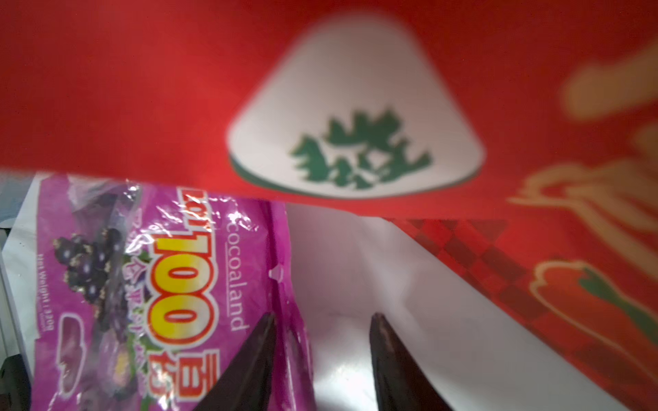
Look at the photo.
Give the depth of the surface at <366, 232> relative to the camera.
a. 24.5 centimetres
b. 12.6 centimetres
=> b.
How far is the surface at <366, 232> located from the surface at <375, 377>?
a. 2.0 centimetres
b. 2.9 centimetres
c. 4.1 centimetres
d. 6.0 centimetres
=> d.
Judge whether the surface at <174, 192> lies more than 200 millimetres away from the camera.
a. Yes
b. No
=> b.
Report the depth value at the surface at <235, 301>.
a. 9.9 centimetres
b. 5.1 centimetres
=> a.
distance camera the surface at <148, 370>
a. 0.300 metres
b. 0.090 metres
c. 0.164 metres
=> b.
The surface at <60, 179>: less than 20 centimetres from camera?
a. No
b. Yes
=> b.
